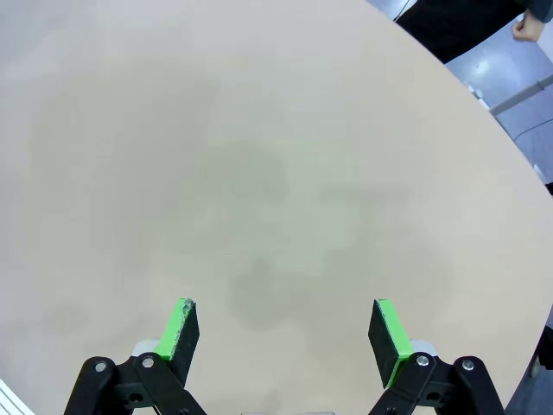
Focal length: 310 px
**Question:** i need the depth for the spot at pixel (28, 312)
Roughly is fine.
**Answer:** The depth is 21 centimeters.

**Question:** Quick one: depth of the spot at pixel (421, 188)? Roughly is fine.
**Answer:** The spot at pixel (421, 188) sits about 29 centimeters away.

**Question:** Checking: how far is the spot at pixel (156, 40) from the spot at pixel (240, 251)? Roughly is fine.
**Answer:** I'd say 22 centimeters.

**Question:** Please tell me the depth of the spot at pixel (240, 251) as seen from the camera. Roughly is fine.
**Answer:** Estimated at 25 centimeters.

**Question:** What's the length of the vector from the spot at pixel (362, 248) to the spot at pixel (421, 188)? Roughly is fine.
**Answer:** Best guess: 9 centimeters.

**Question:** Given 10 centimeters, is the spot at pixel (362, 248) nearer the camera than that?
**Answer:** no

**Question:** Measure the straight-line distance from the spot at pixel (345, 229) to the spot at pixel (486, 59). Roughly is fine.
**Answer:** approx 204 centimeters

